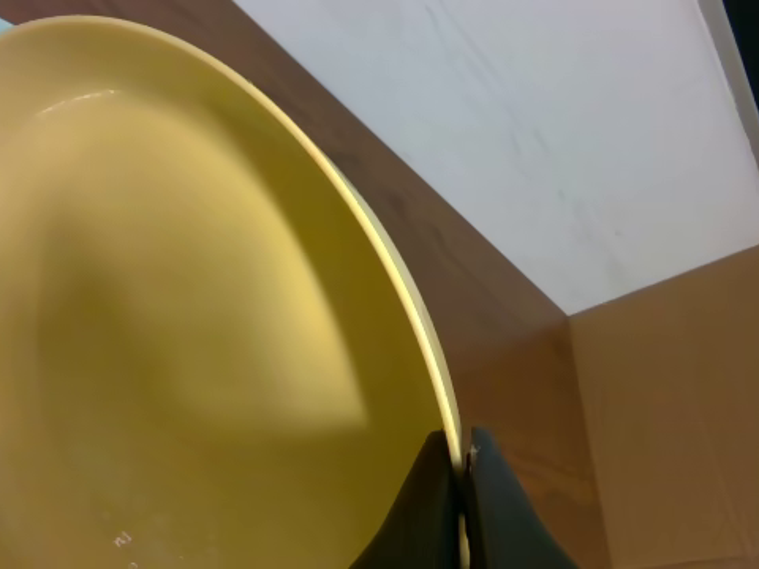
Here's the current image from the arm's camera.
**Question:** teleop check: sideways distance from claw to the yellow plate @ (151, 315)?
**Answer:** Left by 0.076 meters

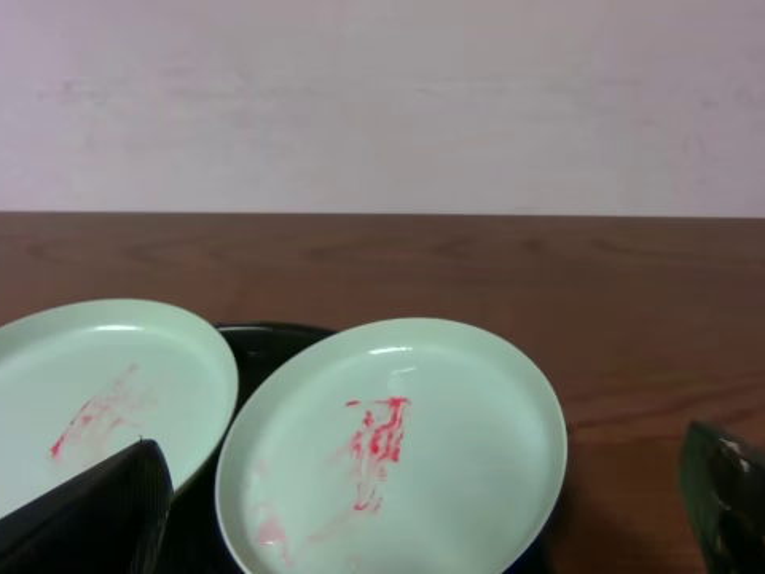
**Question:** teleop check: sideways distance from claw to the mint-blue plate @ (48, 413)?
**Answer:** Left by 0.216 meters

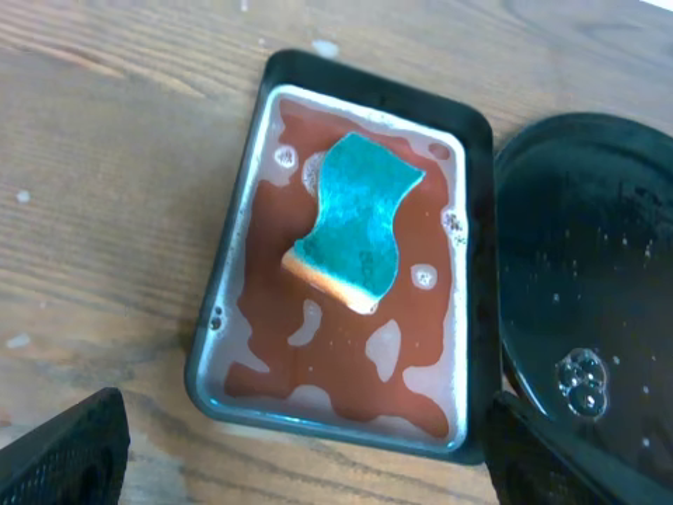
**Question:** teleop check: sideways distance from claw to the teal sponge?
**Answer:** Right by 0.032 meters

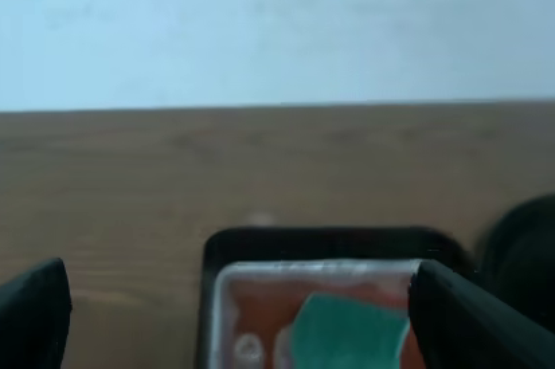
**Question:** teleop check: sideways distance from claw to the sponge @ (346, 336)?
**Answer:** Right by 0.062 meters

